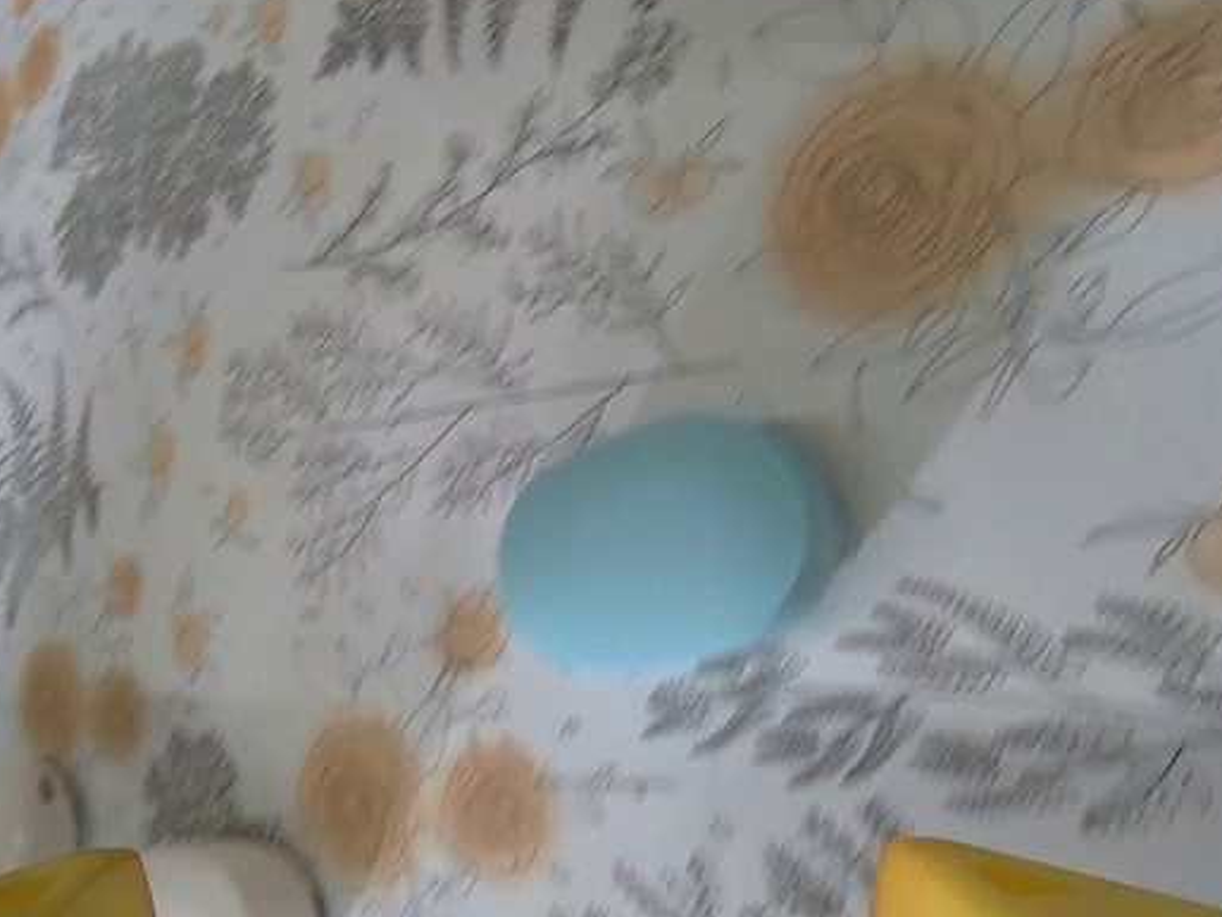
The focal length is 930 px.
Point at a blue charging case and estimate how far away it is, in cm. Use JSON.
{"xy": [668, 546], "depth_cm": 15.2}
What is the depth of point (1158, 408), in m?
0.13
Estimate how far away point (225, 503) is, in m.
0.26
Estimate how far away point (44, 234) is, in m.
0.34
